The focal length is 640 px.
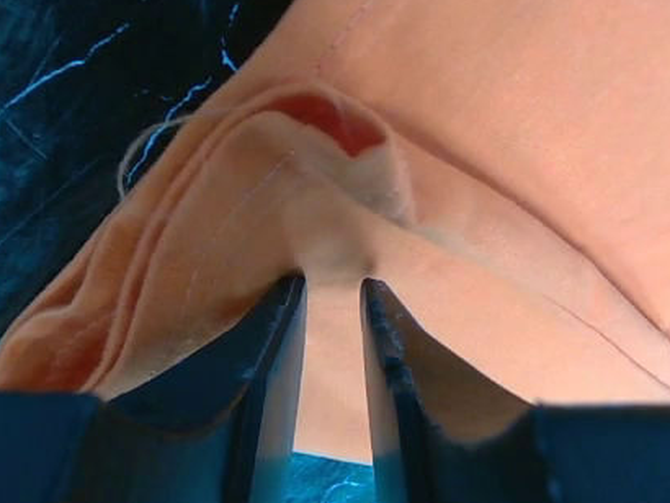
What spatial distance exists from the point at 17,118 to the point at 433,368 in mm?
73

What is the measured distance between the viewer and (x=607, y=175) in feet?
0.532

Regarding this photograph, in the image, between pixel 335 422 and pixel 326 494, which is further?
pixel 326 494

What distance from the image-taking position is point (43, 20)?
8.7 centimetres

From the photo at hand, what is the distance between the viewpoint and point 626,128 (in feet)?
0.497

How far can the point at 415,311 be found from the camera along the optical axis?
0.584 ft

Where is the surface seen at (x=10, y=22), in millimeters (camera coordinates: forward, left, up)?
(85, 45, 32)

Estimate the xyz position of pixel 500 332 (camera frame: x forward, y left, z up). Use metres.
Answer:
(0.204, -0.052, -0.025)

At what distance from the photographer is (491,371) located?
0.728ft

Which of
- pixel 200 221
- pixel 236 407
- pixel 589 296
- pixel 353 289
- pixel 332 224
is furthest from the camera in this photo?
pixel 589 296

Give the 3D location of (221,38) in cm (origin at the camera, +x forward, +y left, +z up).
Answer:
(9.8, 1.8, 3.4)

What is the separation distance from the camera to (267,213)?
0.126 m

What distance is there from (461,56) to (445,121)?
0.015 m

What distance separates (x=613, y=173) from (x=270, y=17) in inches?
4.16

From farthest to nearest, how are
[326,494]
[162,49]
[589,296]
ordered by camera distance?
[326,494] > [589,296] > [162,49]

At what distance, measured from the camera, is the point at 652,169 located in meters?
0.168

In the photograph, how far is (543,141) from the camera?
14.3 cm

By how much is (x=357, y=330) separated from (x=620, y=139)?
0.082 m

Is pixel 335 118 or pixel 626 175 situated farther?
pixel 626 175

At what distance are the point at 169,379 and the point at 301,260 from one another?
0.197 ft

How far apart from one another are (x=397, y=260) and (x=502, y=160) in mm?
35

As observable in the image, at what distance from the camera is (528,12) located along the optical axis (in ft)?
0.378
